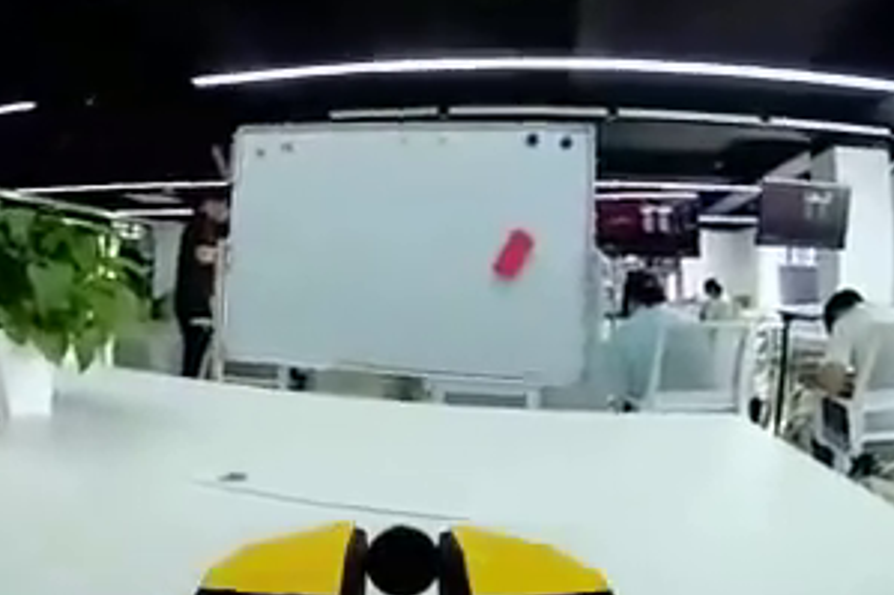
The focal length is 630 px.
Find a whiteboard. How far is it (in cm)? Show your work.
Location: (369, 225)
Edges: (228, 254), (593, 254)
Size in pixels = 593 - 228 = 365 px
Real size ≈ 89.9 cm
Distance from the camera = focal length × real size / size in pixels = 630 × 89.9 / 365 = 155.2 cm
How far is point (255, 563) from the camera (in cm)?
8.8
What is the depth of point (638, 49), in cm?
385.1
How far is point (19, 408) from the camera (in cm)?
78.1
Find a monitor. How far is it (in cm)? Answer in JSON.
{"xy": [799, 216], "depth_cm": 283.2}
